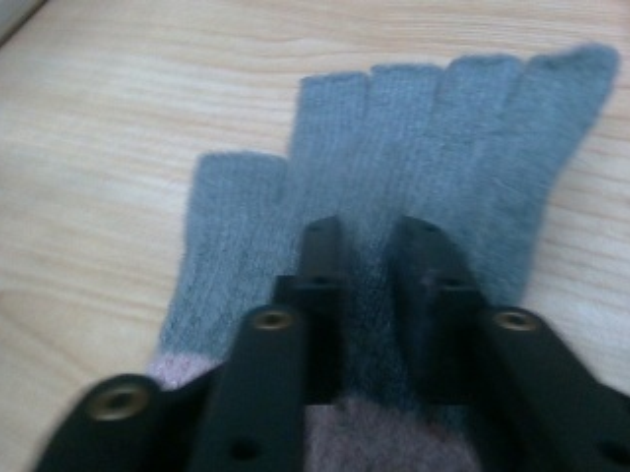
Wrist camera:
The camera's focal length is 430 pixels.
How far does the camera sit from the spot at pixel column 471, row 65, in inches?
4.8 in
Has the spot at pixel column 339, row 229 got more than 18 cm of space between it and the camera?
no
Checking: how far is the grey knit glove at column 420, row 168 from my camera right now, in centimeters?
10.5 cm
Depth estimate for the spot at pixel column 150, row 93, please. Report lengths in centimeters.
17.0 cm
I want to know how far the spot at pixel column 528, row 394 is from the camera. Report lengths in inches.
2.1 in
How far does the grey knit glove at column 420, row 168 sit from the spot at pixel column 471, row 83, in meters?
0.033 m
